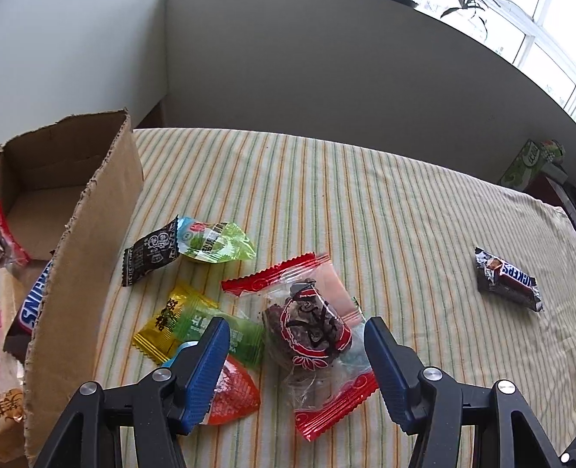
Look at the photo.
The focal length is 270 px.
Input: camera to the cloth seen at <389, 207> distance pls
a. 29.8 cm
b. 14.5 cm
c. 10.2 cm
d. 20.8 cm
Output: d
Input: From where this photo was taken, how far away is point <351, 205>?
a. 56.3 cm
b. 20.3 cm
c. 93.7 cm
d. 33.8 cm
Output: b
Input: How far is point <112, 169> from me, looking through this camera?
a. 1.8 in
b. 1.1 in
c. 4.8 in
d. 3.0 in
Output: c
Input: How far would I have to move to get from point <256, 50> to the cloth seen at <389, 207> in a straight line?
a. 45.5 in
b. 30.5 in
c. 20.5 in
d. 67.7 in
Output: c
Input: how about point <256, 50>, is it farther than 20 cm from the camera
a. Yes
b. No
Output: a
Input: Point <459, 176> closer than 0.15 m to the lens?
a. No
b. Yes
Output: a
